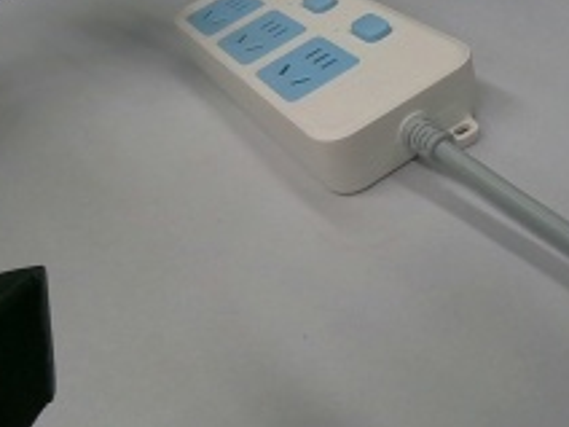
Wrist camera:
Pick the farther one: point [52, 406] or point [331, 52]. Point [331, 52].
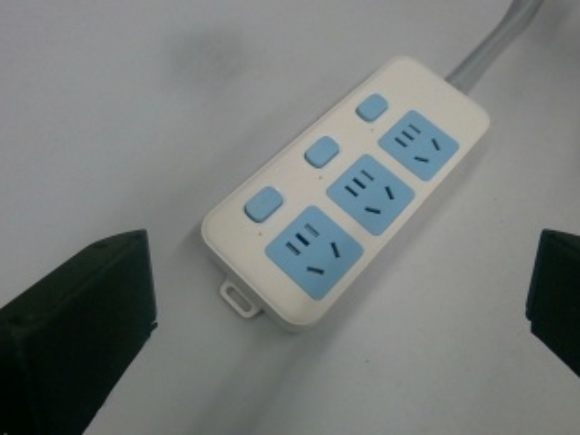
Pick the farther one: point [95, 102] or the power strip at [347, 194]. Point [95, 102].
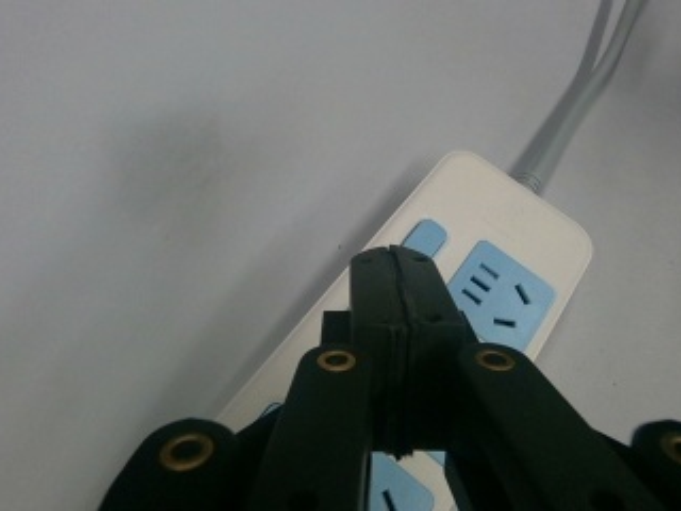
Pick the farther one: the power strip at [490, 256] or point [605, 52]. Point [605, 52].
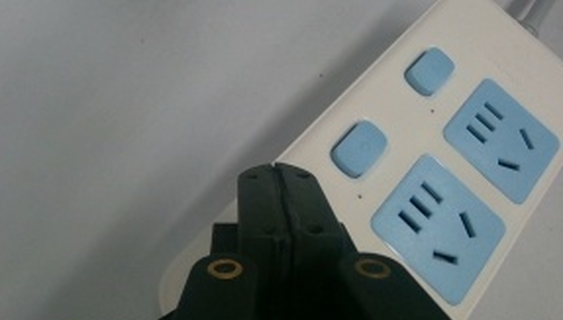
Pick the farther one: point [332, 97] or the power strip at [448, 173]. Point [332, 97].
